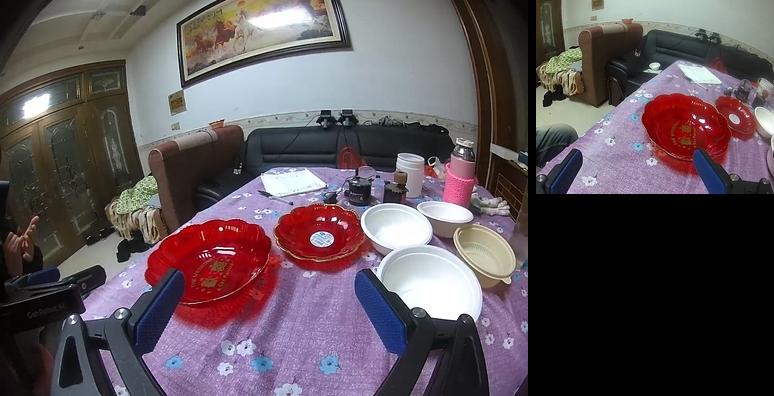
Can you estimate how far the spot at (x=600, y=88) is from the large red scalloped plate located at (x=686, y=127)? A rough figure will do.
Answer: 1.3 meters
Report the depth value at the large red scalloped plate located at (x=686, y=127). A rough figure will do.
Answer: 0.3 meters
What's the camera's distance to the smaller red plate located at (x=736, y=116)? A rough figure will do.
Answer: 0.4 meters
how far apart the spot at (x=549, y=47) and the smaller red plate located at (x=736, y=116)
A rough figure will do.
Answer: 3.3 meters
Depth estimate for the spot at (x=675, y=20), please. A rough figure will do.
Answer: 1.6 meters
I wonder if the spot at (x=733, y=44) is further away from the camera than the spot at (x=549, y=47). Write 1 for yes and 0 for no.
Answer: 0
